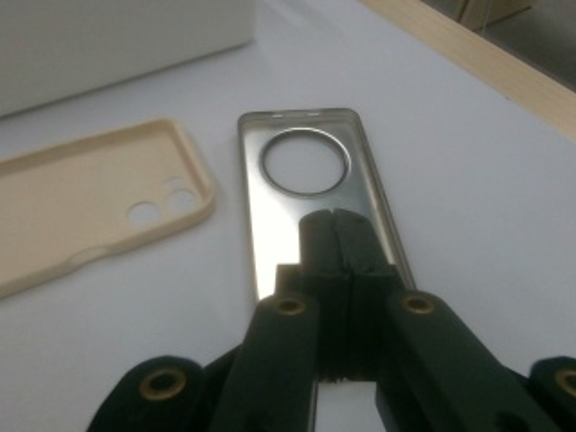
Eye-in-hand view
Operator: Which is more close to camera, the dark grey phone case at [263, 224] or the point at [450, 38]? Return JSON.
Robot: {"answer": "dark grey phone case at [263, 224]"}
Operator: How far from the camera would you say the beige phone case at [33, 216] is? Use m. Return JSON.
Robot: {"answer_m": 0.209}
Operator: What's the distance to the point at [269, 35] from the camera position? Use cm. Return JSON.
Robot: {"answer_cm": 32.6}
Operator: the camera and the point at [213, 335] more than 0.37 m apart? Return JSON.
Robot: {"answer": false}
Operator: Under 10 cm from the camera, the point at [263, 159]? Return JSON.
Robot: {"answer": false}
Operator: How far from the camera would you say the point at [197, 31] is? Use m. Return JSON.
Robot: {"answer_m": 0.277}
